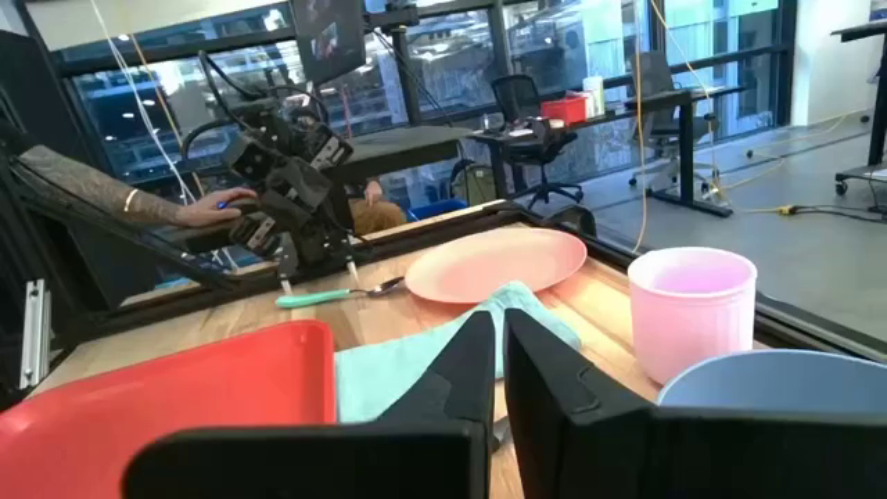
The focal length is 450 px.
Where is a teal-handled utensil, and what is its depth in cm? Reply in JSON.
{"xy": [287, 302], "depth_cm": 64.2}
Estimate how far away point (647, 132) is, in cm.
340.1
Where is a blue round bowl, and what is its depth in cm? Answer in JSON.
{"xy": [762, 380], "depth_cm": 26.2}
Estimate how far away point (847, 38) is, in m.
2.79
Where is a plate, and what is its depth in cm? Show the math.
Position in the image: (458, 275)
Endpoints: (406, 281), (585, 247)
Size in the image = sqrt((585 - 406)^2 + (281 - 247)^2) = 182 px
True size ≈ 24.8 cm
Depth = focal length * true size / size in the image = 450 * 24.8 / 182 = 61.3 cm
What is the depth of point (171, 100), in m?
3.40
